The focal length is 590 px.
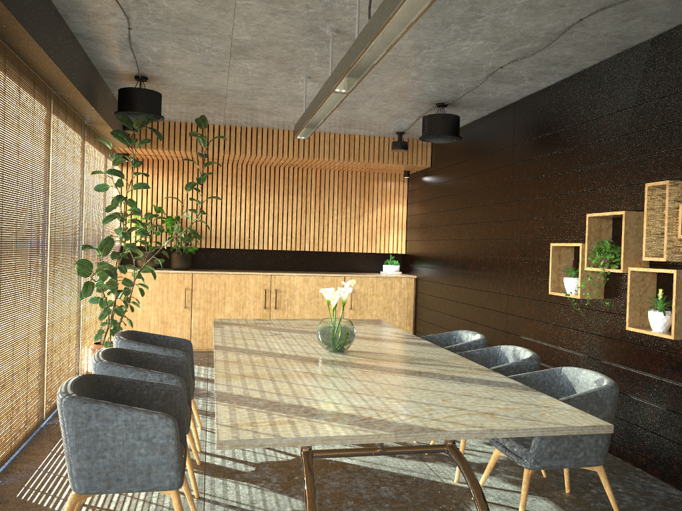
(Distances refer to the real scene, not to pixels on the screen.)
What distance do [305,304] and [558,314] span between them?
15.3 feet

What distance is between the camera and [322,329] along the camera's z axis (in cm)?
439

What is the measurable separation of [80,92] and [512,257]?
487cm

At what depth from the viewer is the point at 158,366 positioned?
446 cm

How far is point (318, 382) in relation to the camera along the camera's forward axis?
3437 millimetres

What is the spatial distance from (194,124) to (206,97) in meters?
1.63

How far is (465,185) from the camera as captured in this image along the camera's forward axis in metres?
8.21

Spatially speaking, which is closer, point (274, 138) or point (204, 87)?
point (204, 87)

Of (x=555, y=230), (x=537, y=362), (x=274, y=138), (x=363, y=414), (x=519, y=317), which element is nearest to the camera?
(x=363, y=414)

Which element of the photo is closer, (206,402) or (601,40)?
(601,40)

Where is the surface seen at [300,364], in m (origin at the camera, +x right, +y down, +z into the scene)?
(-0.27, 0.73, 3.94)

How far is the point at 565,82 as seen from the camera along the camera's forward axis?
19.5 ft

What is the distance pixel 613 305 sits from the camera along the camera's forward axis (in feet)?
16.9

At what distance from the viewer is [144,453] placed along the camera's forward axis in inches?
119

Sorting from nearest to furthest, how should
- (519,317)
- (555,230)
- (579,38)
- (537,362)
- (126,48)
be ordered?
(537,362)
(579,38)
(126,48)
(555,230)
(519,317)

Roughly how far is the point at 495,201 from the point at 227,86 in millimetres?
3498

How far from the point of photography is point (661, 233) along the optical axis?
4.47 meters

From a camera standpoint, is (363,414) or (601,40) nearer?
(363,414)

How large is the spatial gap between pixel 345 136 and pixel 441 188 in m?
1.69

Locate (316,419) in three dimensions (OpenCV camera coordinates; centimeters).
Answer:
(-11, 75, 269)

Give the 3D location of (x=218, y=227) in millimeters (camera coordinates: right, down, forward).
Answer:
(-2070, -477, 9948)

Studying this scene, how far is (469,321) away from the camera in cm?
800

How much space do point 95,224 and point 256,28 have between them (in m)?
3.95
